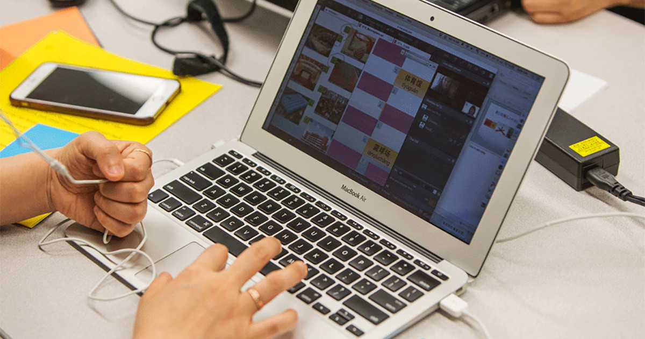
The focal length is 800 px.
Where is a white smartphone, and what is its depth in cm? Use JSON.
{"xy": [95, 92], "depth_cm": 71.1}
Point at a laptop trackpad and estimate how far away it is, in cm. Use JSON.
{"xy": [173, 262], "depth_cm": 55.8}
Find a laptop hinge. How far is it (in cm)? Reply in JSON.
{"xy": [348, 209], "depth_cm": 60.3}
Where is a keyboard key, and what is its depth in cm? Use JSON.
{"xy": [225, 240], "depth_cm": 56.9}
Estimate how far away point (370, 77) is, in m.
0.60
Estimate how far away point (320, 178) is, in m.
0.62
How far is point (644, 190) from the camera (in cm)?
65.1
